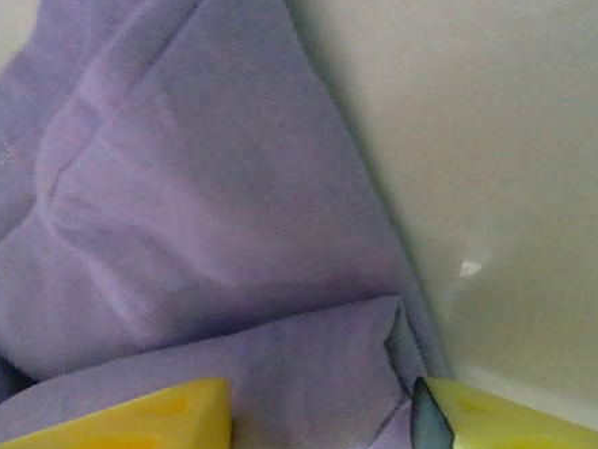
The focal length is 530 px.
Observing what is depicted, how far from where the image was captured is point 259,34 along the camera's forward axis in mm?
83

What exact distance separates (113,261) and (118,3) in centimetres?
5.2

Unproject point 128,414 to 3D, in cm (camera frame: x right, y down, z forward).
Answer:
(-2.4, 2.7, 7.7)

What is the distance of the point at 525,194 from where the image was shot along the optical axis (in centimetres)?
7.6

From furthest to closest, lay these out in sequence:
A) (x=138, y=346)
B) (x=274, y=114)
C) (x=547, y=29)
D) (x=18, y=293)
(x=18, y=293) → (x=138, y=346) → (x=274, y=114) → (x=547, y=29)

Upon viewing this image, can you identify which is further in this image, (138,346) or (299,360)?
(138,346)

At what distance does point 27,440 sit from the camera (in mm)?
71

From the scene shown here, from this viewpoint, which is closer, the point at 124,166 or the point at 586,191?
the point at 586,191

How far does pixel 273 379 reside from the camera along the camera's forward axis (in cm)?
9.5

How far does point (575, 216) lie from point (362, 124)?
0.034 meters

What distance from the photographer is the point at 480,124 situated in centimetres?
7.4

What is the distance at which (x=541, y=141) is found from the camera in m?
0.071

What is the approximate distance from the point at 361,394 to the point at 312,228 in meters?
0.029

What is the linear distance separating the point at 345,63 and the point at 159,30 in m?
0.032

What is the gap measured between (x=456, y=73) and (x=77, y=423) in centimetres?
7.1

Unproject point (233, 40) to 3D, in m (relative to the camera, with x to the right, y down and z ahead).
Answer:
(-0.010, -0.029, 0.084)

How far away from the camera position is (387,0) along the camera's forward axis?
73mm

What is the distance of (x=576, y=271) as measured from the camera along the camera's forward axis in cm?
7.8

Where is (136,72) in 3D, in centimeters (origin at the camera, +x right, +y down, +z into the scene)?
(-2.9, -2.7, 9.4)

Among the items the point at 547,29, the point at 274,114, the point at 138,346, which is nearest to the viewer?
the point at 547,29

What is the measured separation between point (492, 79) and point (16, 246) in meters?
0.123

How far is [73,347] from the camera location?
0.137 metres
